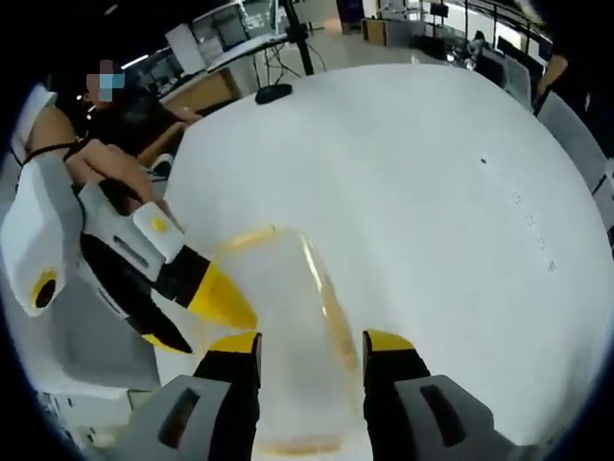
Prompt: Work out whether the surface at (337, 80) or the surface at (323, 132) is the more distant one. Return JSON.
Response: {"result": "surface at (337, 80)"}

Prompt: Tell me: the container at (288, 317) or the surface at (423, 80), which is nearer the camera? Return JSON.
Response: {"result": "container at (288, 317)"}

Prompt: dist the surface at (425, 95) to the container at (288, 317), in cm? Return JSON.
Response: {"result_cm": 52.5}

